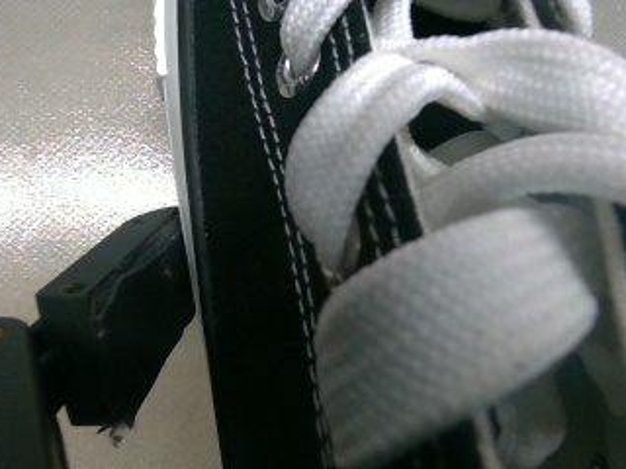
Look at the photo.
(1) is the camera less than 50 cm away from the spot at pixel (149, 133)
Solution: Yep.
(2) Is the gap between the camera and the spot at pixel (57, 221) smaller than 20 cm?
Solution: Nope.
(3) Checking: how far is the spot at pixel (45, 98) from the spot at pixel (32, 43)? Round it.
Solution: Roughly 4 cm.
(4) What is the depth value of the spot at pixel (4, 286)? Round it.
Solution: Roughly 28 cm.
